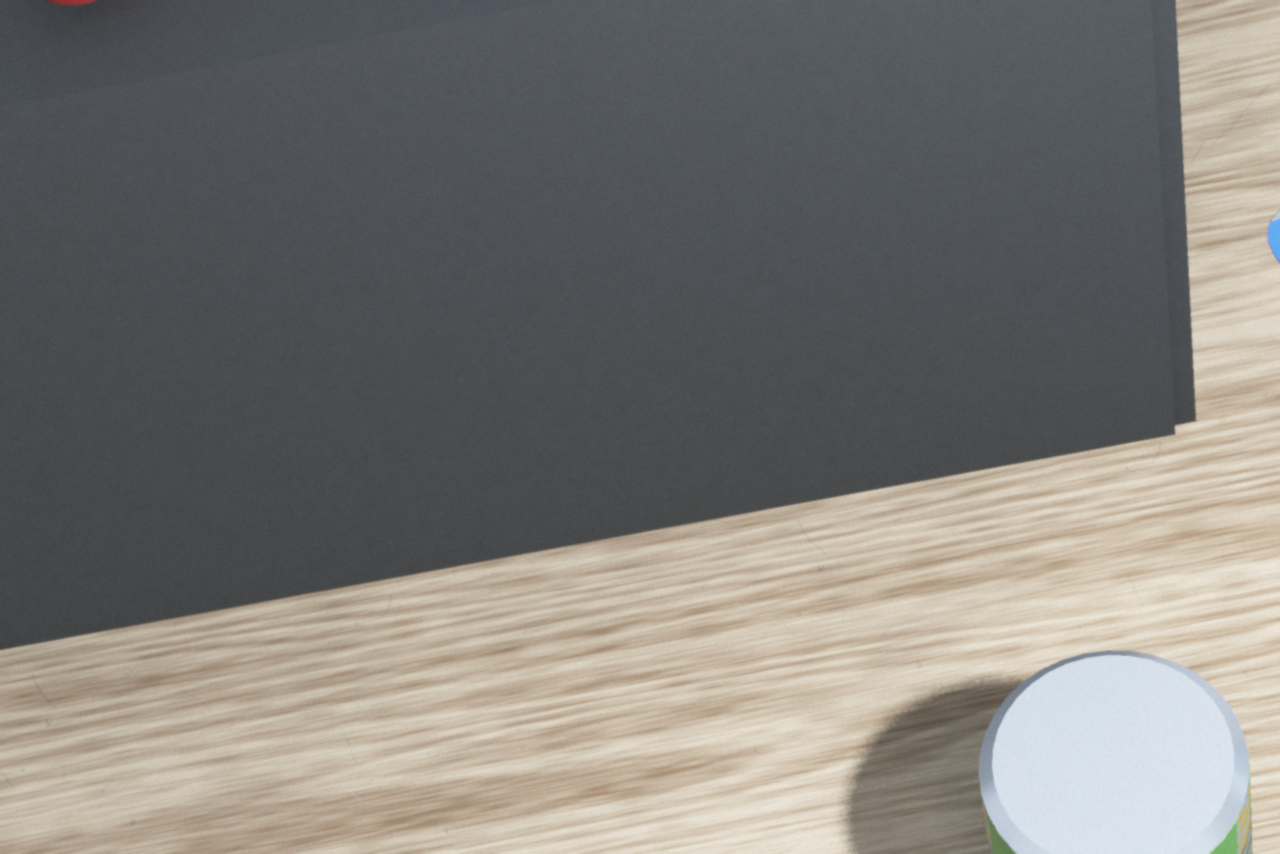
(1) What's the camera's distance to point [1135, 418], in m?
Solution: I'd estimate 1.33 m.
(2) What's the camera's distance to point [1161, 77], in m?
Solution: I'd estimate 1.19 m.
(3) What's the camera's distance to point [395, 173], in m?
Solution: I'd estimate 1.18 m.
